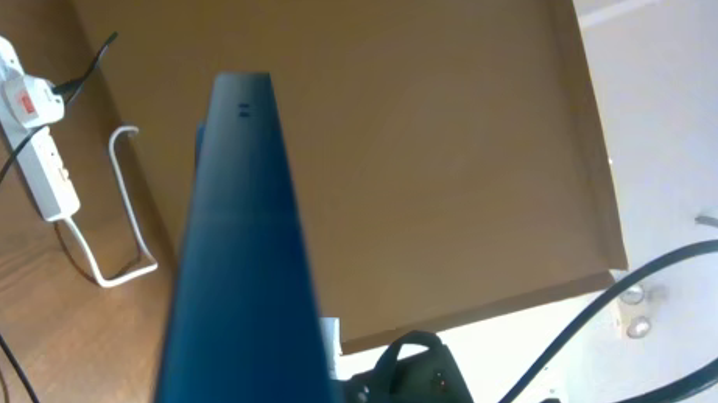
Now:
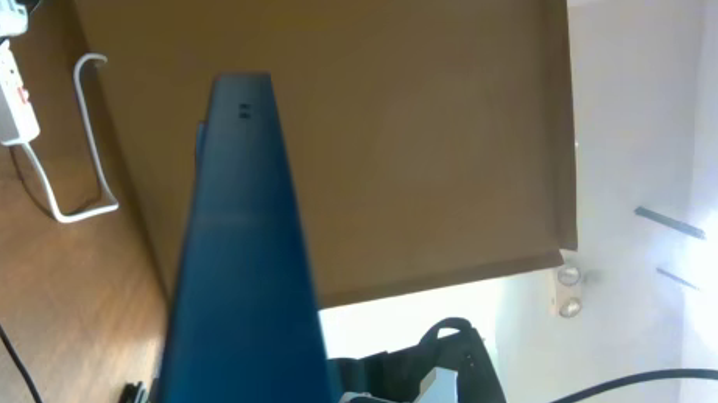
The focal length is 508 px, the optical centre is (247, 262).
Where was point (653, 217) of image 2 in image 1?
[716, 224]
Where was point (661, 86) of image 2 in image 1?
[702, 89]
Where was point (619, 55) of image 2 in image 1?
[651, 64]
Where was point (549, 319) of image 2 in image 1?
[616, 342]
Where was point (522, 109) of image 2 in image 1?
[548, 133]
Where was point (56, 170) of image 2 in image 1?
[97, 239]
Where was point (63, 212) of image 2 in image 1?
[105, 277]
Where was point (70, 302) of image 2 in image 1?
[117, 363]
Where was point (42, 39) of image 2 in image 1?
[79, 120]
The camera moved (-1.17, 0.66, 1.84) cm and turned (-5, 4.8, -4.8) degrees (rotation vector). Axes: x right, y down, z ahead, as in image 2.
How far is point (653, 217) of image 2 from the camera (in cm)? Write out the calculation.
Match in image 1: (716, 224)
Lens distortion: too large to triangulate
Estimated depth ≈ 276.9 cm
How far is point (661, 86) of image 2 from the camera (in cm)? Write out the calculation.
Match in image 1: (702, 89)
Lens distortion: too large to triangulate
Estimated depth ≈ 255.4 cm
